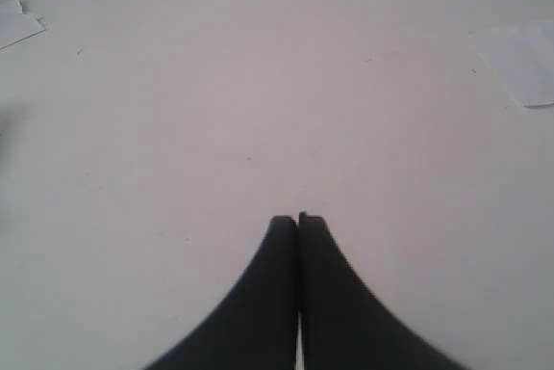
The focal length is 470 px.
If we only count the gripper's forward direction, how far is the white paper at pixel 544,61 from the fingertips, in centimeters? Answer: Roughly 29.7 cm.
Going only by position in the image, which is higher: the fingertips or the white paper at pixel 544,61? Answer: The white paper at pixel 544,61 is higher in the image.
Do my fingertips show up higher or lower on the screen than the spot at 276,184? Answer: In the image, the fingertips appear lower than the spot at 276,184.
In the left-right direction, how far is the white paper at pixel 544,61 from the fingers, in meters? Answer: 0.214 m to the right, roughly.
